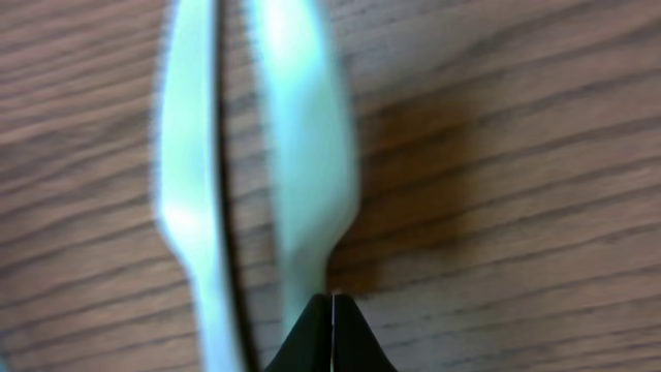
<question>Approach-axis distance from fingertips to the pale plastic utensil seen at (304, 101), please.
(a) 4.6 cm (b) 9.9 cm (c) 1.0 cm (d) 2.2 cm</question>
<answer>(d) 2.2 cm</answer>
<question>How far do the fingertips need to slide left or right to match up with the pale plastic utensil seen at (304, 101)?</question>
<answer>Left 0.6 cm</answer>
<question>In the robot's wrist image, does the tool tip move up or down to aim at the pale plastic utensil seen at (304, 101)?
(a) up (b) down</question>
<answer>(a) up</answer>
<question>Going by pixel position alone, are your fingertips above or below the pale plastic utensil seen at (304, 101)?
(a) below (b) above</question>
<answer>(a) below</answer>
